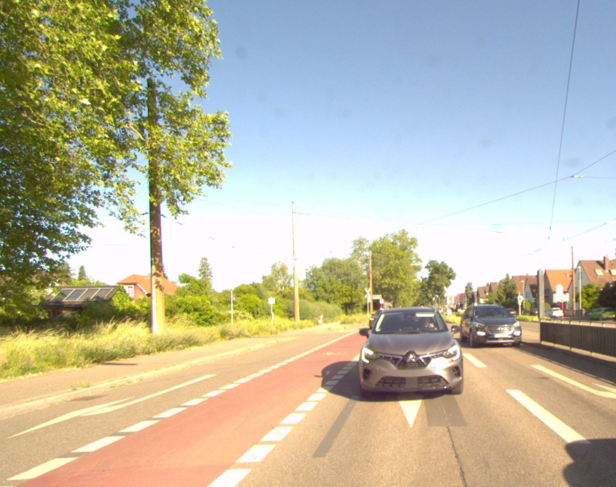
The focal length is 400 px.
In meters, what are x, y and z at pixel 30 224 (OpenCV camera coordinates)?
(-9.60, -0.39, 17.94)

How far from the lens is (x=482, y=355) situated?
478 inches

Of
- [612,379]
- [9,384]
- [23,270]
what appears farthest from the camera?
[23,270]

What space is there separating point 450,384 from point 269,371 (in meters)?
6.74

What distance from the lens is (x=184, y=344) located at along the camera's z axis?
16.6 m

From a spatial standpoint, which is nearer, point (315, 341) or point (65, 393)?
point (65, 393)

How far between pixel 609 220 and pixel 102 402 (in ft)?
119

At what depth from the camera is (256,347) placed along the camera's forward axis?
58.7 ft

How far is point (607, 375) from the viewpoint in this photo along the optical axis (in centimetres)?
740

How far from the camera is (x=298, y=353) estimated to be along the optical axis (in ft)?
51.8

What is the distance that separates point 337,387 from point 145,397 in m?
3.95

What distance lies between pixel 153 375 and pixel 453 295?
4234cm

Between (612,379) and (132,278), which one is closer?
(612,379)

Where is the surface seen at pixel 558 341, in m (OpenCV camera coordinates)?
(8.35, 3.15, 11.48)

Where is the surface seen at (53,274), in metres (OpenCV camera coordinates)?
(-7.75, 1.21, 15.31)

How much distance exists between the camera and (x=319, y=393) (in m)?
7.95

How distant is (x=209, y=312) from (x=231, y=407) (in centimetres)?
2271

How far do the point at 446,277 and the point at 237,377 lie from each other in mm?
53335

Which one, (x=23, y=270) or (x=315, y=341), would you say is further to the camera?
(x=315, y=341)

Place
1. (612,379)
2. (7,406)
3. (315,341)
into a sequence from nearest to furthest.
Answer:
(612,379) < (7,406) < (315,341)

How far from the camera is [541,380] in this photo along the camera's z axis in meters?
7.33

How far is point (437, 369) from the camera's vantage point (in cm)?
584

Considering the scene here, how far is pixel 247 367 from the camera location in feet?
41.8
